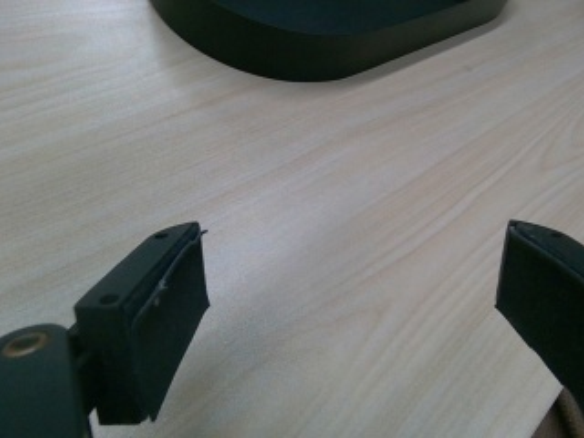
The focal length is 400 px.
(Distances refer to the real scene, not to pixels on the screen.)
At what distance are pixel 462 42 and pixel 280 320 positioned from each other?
233 mm

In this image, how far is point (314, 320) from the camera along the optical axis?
0.148 metres

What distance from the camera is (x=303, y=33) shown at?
0.182 m

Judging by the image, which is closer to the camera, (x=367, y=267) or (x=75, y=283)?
(x=75, y=283)

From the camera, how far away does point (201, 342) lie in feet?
0.446

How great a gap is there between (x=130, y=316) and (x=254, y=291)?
8.4cm

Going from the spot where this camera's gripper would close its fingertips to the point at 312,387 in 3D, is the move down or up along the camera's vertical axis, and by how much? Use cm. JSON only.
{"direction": "down", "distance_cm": 5.1}

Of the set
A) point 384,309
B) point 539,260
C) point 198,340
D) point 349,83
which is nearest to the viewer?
point 539,260

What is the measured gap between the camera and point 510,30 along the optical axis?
0.291 m

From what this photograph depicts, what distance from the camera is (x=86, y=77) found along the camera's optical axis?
179 mm

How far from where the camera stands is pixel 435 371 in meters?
0.148

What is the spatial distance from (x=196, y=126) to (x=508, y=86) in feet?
0.673

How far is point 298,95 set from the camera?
20.4cm

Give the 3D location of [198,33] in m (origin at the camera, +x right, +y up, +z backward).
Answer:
(-0.046, 0.090, -0.195)

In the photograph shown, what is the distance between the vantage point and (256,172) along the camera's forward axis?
0.175 m

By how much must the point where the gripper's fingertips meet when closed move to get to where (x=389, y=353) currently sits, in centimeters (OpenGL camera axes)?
(2.1, -4.3, -3.5)

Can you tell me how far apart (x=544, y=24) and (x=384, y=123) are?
0.706 ft

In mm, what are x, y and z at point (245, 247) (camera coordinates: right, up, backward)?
(-18, -11, -156)

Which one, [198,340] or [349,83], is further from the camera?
[349,83]

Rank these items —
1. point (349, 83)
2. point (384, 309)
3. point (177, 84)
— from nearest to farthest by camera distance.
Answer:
point (384, 309) < point (177, 84) < point (349, 83)

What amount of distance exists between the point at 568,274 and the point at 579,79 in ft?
0.938

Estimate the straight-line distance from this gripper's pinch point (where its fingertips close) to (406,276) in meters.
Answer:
0.064

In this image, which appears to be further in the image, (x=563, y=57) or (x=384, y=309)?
(x=563, y=57)

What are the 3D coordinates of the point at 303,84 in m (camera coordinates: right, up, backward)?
(0.006, 0.071, -0.208)

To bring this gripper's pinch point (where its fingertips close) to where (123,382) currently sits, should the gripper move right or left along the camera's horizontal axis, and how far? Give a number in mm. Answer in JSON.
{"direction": "left", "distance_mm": 44}

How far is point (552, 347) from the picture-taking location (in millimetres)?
78
